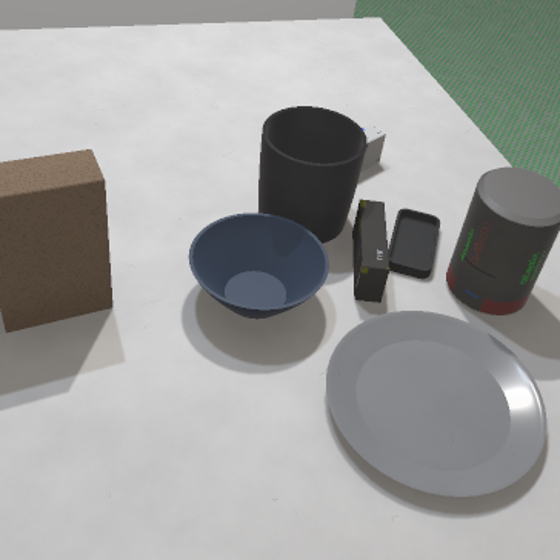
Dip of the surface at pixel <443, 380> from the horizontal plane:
0°
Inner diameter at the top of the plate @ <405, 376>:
16.2 centimetres
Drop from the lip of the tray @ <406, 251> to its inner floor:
0.8 centimetres
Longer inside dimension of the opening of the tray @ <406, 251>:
7.7 centimetres
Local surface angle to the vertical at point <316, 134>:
2°
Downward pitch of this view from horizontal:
45°
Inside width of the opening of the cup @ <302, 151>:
8.5 centimetres
